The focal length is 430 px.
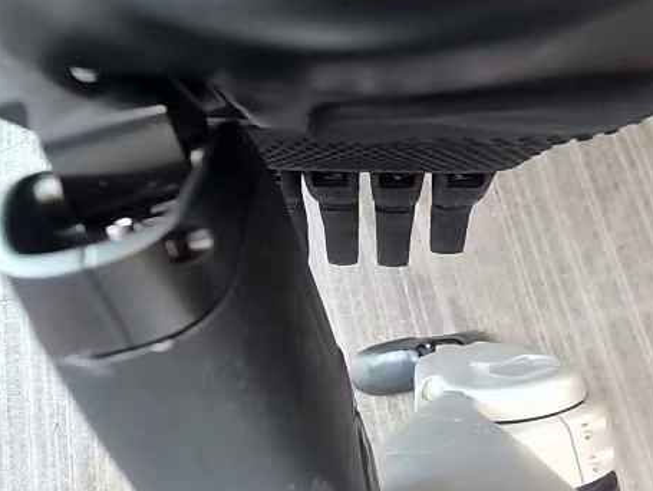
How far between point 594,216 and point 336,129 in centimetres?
61.8

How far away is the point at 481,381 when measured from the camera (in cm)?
28.7

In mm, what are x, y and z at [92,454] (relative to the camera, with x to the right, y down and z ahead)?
(-317, 284, 628)

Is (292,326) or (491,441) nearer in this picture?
(292,326)

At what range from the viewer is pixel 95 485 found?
61.6 cm

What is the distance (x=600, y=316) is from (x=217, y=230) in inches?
24.33

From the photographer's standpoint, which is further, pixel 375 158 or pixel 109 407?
pixel 375 158

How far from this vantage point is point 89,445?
632 millimetres

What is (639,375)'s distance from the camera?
1.705 ft

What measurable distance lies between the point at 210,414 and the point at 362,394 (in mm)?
585

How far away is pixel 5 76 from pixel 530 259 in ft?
1.99

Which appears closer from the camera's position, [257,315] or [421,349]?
[257,315]

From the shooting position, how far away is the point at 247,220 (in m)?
0.06

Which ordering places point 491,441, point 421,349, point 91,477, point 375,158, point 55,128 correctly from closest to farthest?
point 55,128 < point 375,158 < point 491,441 < point 421,349 < point 91,477

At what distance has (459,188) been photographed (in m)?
0.13

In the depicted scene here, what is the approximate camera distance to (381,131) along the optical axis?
2.43 inches

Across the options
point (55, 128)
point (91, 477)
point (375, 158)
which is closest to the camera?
point (55, 128)

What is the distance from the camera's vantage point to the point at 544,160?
590 millimetres

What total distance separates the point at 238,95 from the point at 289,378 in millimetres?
38

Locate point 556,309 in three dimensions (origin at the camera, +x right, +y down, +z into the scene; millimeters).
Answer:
(302, 85, 550)

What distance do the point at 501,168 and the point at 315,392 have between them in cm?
6.0

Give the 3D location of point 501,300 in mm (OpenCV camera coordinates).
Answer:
(235, 75, 566)

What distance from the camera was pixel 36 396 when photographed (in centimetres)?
67.0
